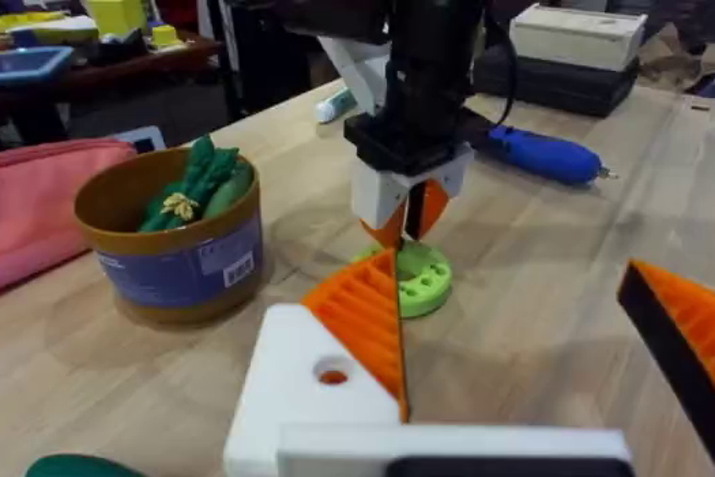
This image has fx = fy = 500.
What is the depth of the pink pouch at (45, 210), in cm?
46.2
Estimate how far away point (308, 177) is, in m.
0.607
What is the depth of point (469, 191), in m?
0.577
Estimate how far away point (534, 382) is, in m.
0.357
